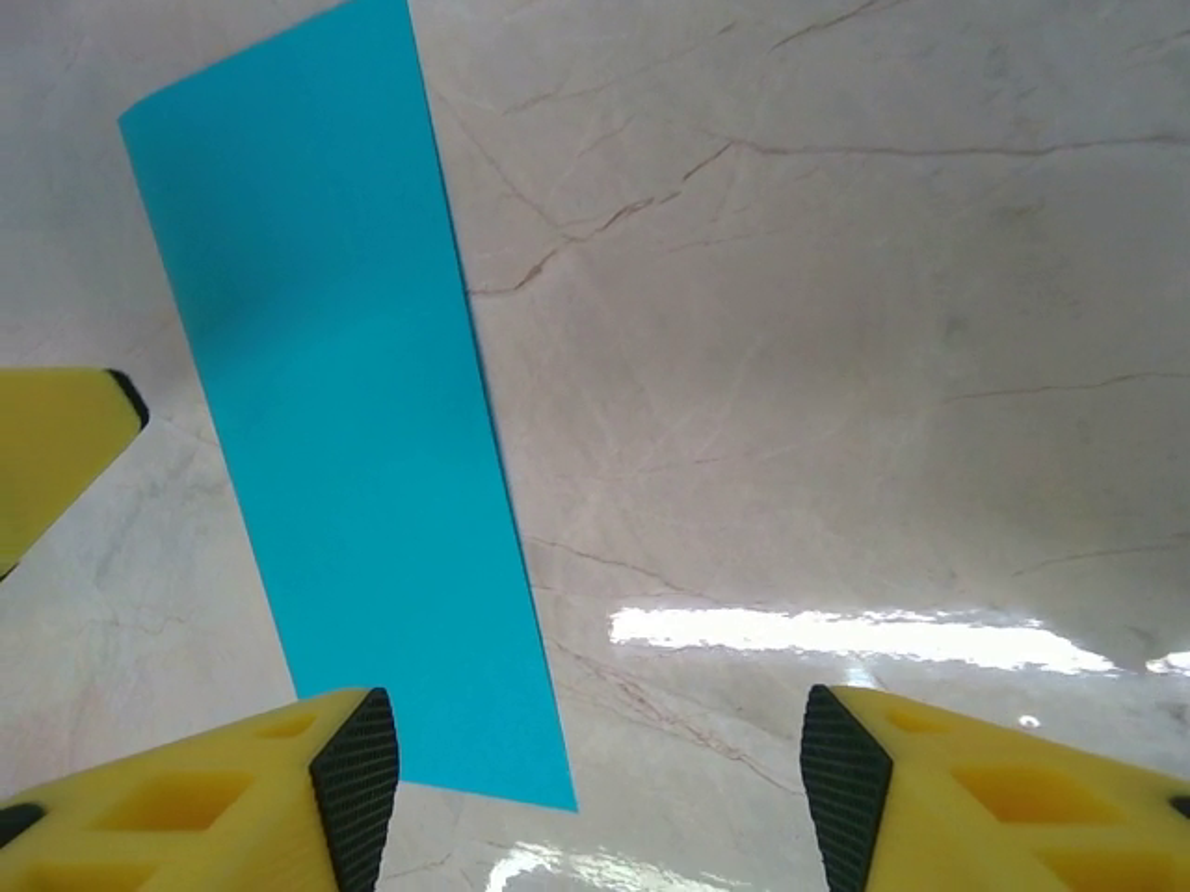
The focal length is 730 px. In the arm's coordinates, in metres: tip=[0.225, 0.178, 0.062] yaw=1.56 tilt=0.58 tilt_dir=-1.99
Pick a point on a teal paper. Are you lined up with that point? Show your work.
Teal paper: pixel (287, 162)
Where the gripper would land: (747, 574)
Error right in the image ≈ -0.118 m
Error up in the image ≈ 0.084 m
Image right, in the arm's axes = (cos(yaw), sin(yaw)) = (cos(1.56), sin(1.56)) = (0.011, 1.000)
Image up, in the arm's axes = (-sin(yaw), cos(yaw)) = (-1.000, 0.011)
Move = error right × image right + error up × image up = -0.118 × (0.011, 1.000) + 0.084 × (-1.000, 0.011) = (-0.085, -0.117) m
Target = tip + move = (0.225, 0.178) + (-0.085, -0.117) = (0.140, 0.061) m
Length of the move = √((-0.085)² + (-0.117)²) = 0.145 m
Lined up (within 0.02 m)? 0.145 ≥ 0.02, so no
